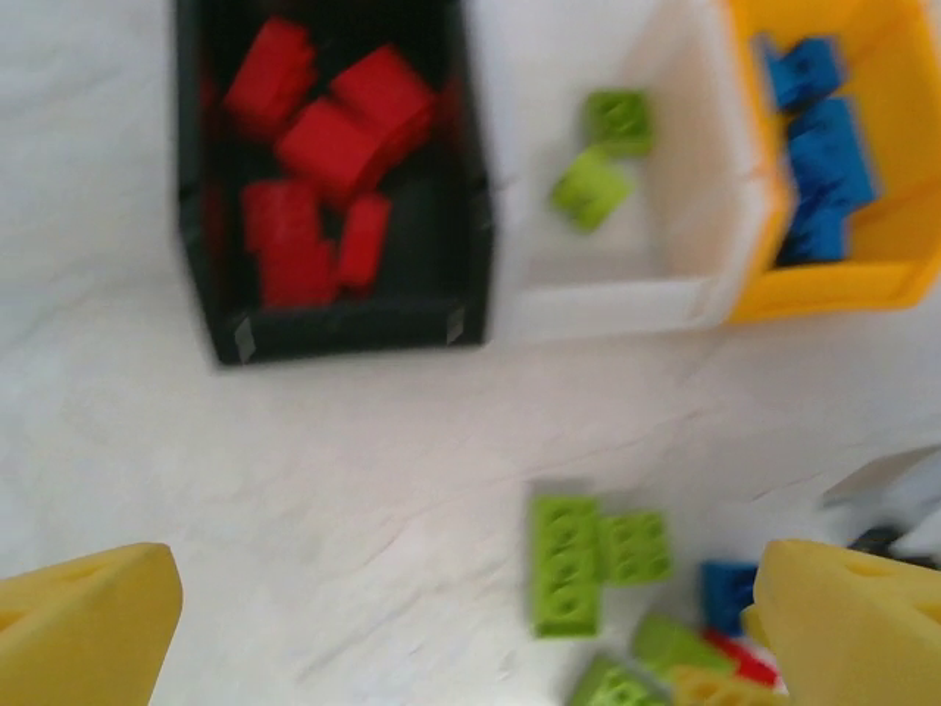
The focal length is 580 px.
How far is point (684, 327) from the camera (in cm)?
28.3
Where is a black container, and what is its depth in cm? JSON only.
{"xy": [430, 297], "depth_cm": 25.1}
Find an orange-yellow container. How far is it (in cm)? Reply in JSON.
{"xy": [887, 40], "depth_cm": 30.6}
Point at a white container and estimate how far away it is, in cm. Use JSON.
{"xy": [665, 265], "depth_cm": 31.8}
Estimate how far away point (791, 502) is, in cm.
30.7
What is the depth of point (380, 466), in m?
0.276
